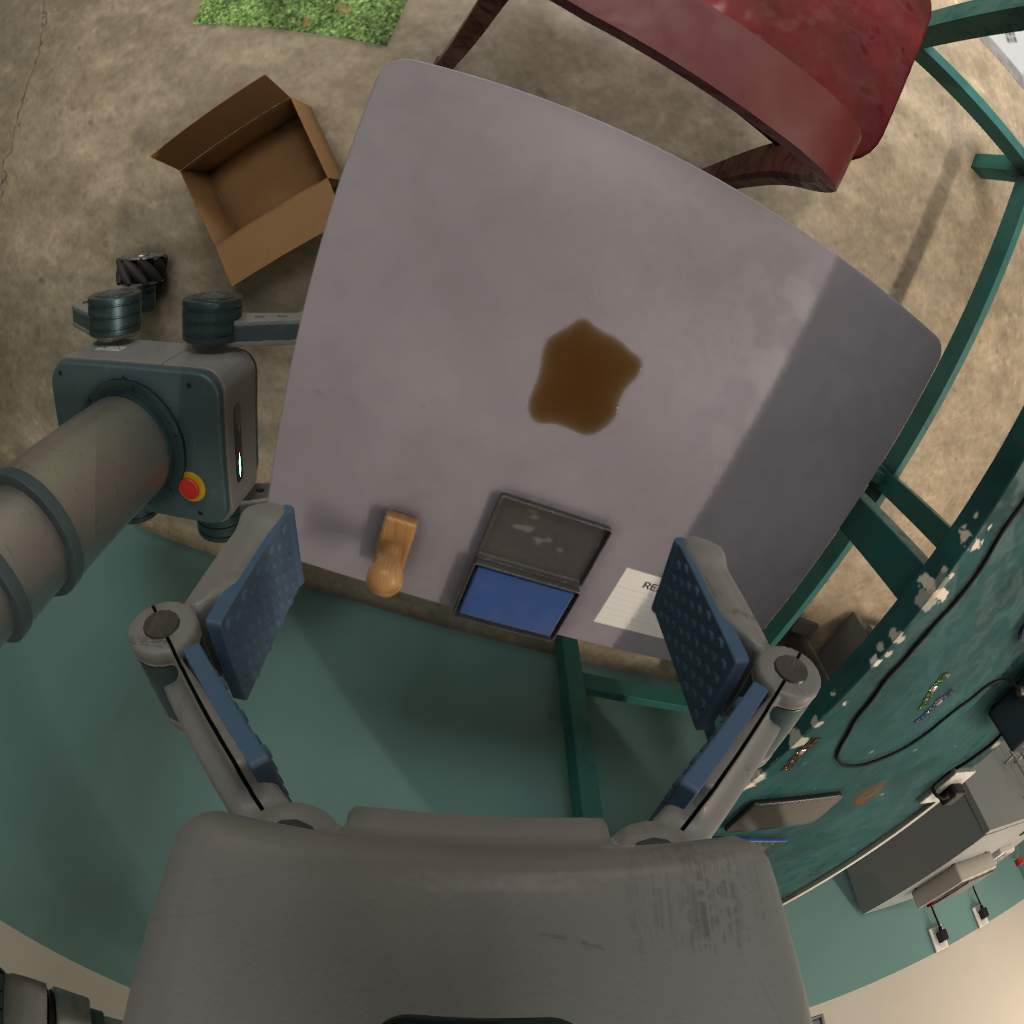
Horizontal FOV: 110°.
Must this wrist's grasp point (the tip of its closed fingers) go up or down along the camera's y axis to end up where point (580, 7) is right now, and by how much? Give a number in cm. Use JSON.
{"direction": "up", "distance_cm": 30.4}

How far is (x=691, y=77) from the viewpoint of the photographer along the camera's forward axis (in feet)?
0.777

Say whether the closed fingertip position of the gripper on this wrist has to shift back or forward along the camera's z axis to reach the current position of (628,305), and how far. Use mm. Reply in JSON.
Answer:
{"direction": "forward", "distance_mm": 247}

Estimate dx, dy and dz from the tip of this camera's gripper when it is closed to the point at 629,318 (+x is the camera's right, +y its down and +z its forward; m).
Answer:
(0.099, -0.162, 0.252)

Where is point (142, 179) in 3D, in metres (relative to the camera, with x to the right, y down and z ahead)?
(-0.741, -0.667, 0.735)

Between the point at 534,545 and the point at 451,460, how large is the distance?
113 mm

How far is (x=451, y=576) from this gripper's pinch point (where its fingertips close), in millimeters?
387

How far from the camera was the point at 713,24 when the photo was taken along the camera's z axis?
0.210 m

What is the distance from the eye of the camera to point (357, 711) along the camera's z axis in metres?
1.027

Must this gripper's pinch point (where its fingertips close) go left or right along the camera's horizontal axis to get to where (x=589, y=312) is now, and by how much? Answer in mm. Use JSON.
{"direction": "right", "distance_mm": 67}

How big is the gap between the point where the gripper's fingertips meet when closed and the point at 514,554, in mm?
365

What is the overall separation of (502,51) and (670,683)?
5.226ft

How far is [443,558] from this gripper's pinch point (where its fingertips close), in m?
0.374

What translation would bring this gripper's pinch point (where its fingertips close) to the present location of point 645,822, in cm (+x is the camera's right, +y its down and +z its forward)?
(2.6, 3.2, -7.1)

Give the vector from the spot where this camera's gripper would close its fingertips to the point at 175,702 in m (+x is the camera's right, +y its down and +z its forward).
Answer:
(-0.053, 0.022, -0.057)

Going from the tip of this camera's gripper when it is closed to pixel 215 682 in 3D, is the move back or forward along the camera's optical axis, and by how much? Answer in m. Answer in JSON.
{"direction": "back", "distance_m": 0.059}

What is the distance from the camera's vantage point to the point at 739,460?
453 mm

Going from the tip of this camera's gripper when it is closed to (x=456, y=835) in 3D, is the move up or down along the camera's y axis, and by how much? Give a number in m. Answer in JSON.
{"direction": "down", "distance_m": 0.026}

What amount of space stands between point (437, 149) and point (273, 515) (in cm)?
32.8

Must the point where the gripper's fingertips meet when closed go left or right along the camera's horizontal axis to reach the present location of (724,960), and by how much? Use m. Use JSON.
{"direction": "right", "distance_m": 0.029}
